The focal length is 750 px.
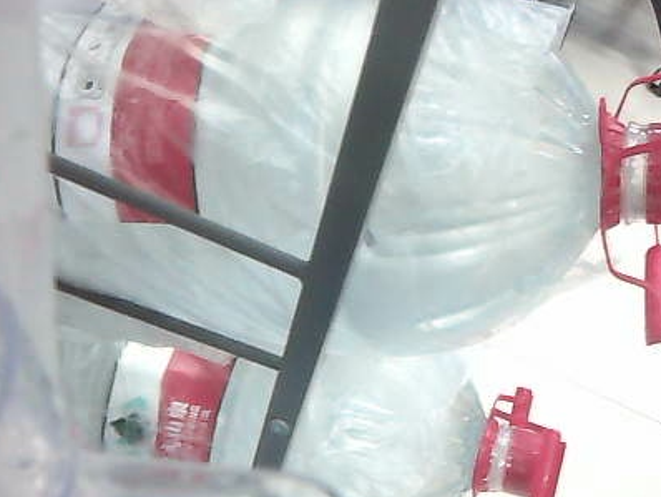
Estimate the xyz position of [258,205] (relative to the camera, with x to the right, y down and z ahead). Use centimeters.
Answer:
(-3.9, -2.4, 42.5)

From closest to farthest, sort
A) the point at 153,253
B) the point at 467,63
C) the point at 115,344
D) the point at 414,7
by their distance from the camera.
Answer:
the point at 414,7 < the point at 467,63 < the point at 153,253 < the point at 115,344

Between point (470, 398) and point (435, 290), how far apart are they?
0.928 ft

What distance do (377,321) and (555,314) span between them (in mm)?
804

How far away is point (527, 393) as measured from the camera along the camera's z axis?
0.768 m

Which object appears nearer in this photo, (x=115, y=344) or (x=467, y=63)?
(x=467, y=63)

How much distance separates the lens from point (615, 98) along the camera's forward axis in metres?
1.710

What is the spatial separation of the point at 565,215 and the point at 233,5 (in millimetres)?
214

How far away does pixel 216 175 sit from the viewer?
1.428 ft

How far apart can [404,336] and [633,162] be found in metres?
0.170

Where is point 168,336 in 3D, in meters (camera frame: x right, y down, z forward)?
(-0.110, 0.061, 0.534)

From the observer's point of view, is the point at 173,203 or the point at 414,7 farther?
the point at 173,203

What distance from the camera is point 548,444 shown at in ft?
2.012

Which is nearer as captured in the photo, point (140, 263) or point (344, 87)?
point (344, 87)

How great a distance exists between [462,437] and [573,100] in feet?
1.132

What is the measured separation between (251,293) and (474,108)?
0.173 meters

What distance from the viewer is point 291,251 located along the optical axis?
15.81 inches

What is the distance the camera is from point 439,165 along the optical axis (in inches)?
15.67

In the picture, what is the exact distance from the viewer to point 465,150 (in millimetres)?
400

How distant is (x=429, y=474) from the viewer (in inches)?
24.88

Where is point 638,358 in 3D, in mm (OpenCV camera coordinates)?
(486, 173, 1141)

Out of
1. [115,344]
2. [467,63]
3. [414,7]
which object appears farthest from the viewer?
[115,344]

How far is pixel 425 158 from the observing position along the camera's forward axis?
39.7 cm
